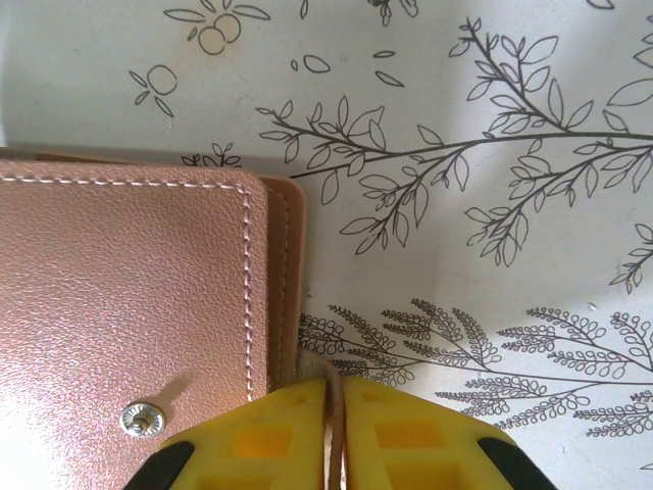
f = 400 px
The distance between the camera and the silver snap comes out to 3 in.
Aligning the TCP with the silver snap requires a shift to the left.
